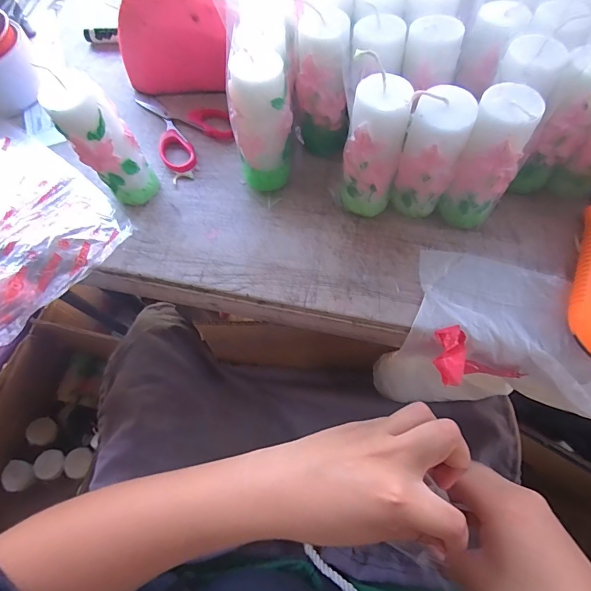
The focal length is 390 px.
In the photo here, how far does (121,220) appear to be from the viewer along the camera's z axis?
1.110 ft

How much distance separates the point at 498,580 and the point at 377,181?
273 millimetres

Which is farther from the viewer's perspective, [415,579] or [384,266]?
[415,579]

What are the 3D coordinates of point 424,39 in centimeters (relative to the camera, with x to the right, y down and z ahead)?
(9.1, -18.0, 27.3)

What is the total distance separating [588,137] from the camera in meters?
0.28

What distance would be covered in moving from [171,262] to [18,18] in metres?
0.35

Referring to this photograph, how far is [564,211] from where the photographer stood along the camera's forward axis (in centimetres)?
32.7

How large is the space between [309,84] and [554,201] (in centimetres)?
22.8

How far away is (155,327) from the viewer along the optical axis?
0.49m

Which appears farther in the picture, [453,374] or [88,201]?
[88,201]

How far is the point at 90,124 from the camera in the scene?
27.1cm

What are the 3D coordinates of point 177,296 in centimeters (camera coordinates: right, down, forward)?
(-10.4, 0.1, 33.9)

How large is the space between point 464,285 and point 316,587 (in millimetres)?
332

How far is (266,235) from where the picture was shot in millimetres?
335

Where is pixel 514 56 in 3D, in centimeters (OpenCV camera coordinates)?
(14.5, -15.8, 25.6)

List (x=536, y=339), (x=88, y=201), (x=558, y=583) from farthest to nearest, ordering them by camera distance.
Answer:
(x=88, y=201)
(x=536, y=339)
(x=558, y=583)

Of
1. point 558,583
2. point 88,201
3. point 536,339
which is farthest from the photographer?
point 88,201

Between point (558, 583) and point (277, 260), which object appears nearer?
point (558, 583)

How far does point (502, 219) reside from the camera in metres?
0.33

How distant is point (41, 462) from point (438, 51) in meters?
0.89

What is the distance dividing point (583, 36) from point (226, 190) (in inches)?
11.38

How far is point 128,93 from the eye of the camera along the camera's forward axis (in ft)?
1.34

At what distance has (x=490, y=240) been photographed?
325mm
